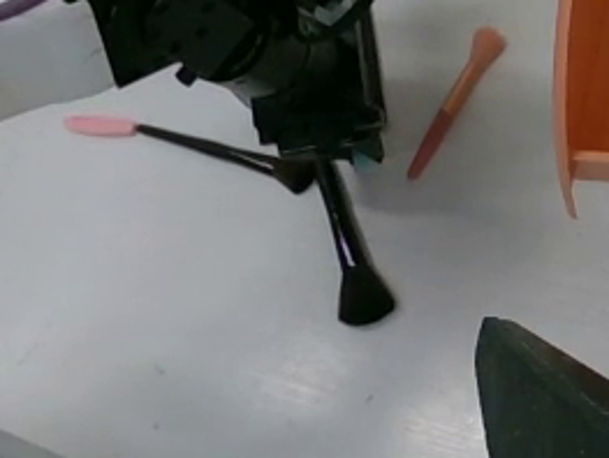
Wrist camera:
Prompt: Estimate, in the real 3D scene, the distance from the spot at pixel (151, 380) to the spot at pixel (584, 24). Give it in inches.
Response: Roughly 16.2 inches.

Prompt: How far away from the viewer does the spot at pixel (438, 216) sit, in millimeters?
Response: Roughly 602 millimeters.

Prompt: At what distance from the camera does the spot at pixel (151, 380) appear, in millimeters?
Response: Roughly 653 millimeters.

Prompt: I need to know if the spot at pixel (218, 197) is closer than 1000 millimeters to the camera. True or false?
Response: True.

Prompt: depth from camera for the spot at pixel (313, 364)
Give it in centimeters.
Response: Roughly 60.2 centimeters.

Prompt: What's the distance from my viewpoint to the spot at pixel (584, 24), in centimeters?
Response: Roughly 36.2 centimeters.

